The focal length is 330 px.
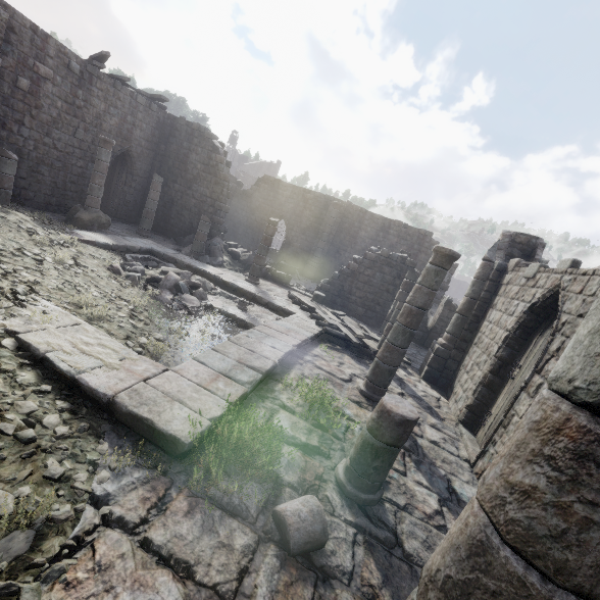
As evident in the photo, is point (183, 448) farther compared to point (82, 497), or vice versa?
point (183, 448)

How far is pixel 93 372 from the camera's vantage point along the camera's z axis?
14.9 ft

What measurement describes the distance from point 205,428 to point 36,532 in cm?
196

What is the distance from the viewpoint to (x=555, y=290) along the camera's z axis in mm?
7257

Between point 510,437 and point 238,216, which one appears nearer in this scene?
point 510,437

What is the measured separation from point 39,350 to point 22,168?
13.8 meters

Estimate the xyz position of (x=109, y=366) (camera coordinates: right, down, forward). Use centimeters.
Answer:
(-282, 99, 477)

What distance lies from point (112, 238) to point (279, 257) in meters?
16.9

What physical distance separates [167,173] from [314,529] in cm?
2129

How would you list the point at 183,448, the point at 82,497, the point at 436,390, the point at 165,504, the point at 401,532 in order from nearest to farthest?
the point at 82,497 < the point at 165,504 < the point at 183,448 < the point at 401,532 < the point at 436,390

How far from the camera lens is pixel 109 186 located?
19.2m

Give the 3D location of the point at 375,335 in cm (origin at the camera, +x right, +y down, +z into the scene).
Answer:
(311, 147, 1364)

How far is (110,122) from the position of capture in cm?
1664

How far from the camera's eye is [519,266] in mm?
9939

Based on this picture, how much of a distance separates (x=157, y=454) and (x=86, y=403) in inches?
48.1

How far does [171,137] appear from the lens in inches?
788

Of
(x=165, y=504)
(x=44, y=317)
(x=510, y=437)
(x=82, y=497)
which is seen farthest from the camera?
(x=44, y=317)

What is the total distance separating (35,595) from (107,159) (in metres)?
15.5

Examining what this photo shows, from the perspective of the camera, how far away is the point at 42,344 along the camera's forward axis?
468cm

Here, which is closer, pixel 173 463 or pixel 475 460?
pixel 173 463

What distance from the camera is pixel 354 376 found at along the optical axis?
29.9ft

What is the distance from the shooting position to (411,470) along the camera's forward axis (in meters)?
5.90

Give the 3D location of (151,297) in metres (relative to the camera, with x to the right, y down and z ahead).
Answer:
(-4.33, -0.07, 9.43)
